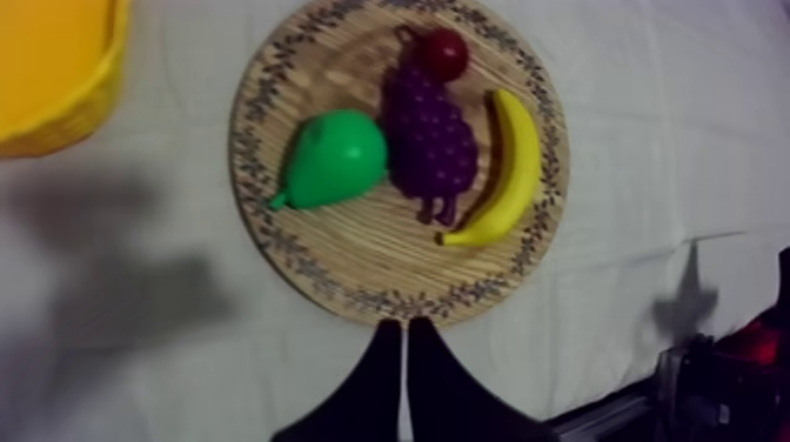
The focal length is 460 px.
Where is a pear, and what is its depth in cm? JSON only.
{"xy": [335, 167], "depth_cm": 32.3}
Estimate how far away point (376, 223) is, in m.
0.391
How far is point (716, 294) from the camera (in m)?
0.572
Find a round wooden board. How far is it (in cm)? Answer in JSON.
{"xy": [352, 249], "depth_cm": 37.9}
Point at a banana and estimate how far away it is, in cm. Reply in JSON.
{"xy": [495, 220], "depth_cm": 39.4}
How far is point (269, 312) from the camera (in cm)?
36.2
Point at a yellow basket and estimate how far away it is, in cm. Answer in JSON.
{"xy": [75, 112], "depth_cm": 22.5}
